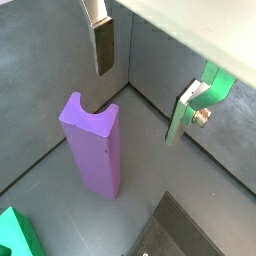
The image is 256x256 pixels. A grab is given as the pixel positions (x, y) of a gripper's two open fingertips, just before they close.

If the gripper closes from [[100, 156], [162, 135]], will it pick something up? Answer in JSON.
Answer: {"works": false, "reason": "finger_hits_object"}

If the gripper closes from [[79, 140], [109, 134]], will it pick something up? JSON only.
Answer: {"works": false, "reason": "too_narrow"}

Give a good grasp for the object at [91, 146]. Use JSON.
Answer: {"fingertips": [[62, 147], [124, 127]]}

